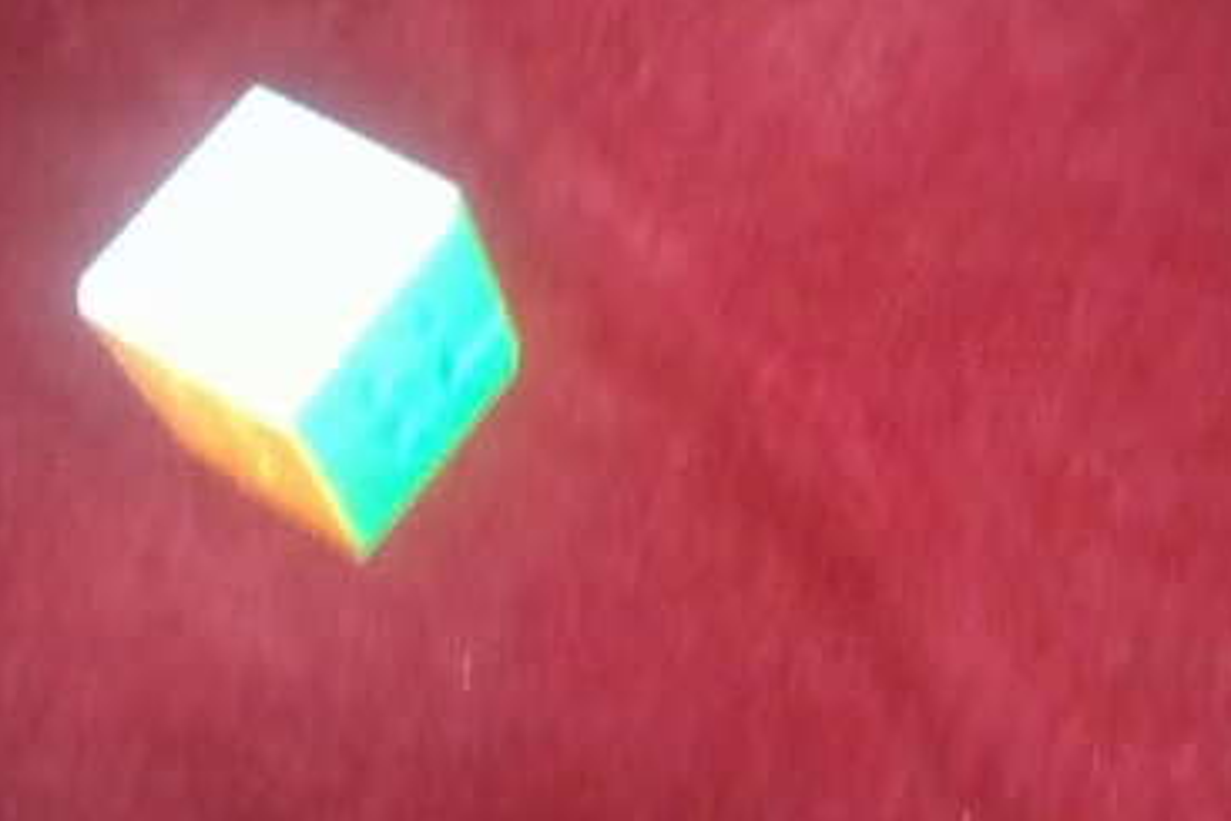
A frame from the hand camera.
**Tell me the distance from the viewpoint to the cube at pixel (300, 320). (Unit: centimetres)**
Roughly 38.7 cm.

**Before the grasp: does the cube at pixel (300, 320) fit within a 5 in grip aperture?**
yes

